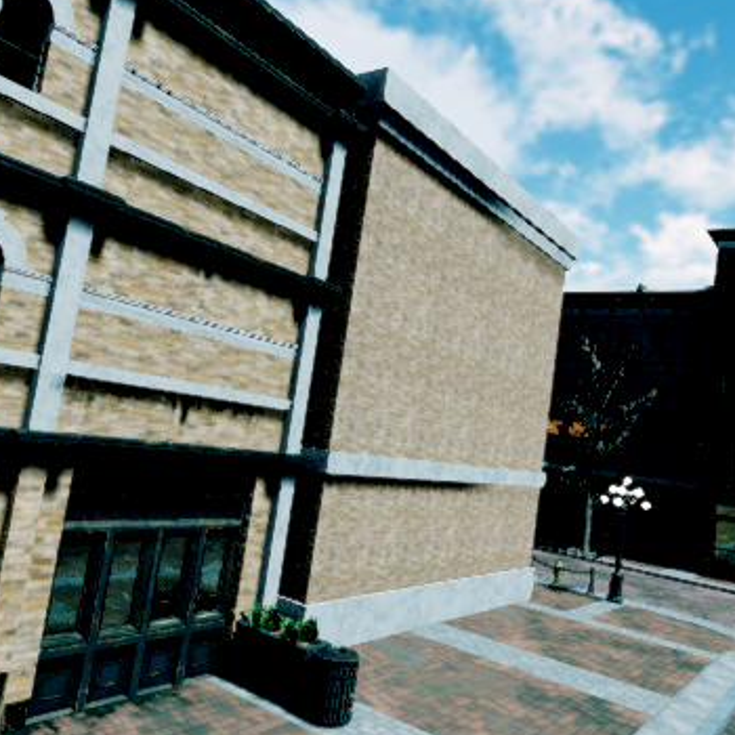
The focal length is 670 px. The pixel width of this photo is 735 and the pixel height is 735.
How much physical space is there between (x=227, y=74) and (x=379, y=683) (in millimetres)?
9502

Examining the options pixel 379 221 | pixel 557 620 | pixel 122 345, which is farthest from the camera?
pixel 557 620

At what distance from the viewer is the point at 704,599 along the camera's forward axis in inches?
892

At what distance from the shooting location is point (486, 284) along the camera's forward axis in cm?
1586

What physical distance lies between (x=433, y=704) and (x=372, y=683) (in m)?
1.09

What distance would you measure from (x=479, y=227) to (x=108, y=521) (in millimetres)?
10348

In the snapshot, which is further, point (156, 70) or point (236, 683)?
point (236, 683)

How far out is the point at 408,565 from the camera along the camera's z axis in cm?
1393

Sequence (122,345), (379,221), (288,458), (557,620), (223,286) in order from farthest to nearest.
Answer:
(557,620), (379,221), (288,458), (223,286), (122,345)

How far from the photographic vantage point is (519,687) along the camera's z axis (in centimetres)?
1126

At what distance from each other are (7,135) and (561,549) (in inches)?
1065

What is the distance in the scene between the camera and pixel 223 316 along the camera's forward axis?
9867 mm

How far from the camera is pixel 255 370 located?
10383 mm

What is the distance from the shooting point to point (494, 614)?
1622 cm

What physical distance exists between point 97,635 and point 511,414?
37.1 ft

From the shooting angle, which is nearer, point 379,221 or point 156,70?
point 156,70

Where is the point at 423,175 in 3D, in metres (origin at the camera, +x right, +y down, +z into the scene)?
(1.17, -3.90, 13.63)

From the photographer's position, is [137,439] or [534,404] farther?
[534,404]

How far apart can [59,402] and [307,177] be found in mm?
5310

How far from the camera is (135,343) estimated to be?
28.9 feet

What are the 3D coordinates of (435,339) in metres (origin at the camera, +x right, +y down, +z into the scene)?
(1.50, -0.61, 14.29)

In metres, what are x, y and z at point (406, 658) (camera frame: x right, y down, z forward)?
(0.74, 5.27, 12.10)

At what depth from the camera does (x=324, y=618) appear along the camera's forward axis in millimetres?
11812
